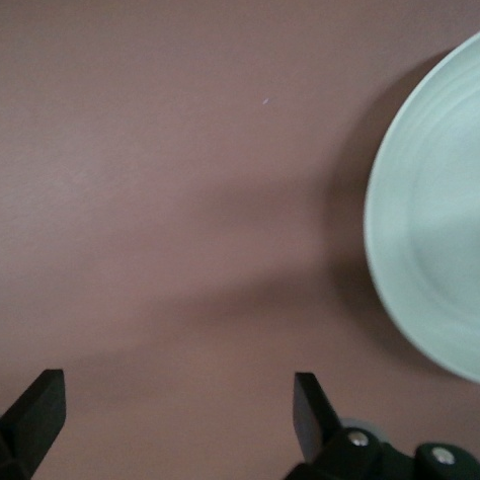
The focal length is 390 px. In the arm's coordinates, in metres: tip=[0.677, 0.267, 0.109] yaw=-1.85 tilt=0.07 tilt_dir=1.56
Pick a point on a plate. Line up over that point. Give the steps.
Plate: pixel (447, 201)
Spot straight below the gripper: (201, 303)
Error right in the image ≈ 0.158 m
Error up in the image ≈ 0.070 m
Image right, in the arm's axes = (cos(yaw), sin(yaw)) = (cos(-1.85), sin(-1.85)) = (-0.276, -0.961)
Image up, in the arm's axes = (-sin(yaw), cos(yaw)) = (0.961, -0.276)
Move = error right × image right + error up × image up = 0.158 × (-0.276, -0.961) + 0.070 × (0.961, -0.276) = (0.024, -0.171) m
Goal = tip + move = (0.677, 0.267) + (0.024, -0.171) = (0.701, 0.096) m
Length of the move = √(0.024² + (-0.171)²) = 0.173 m
Lined up already (within 0.02 m)? 0.173 ≥ 0.02, so no
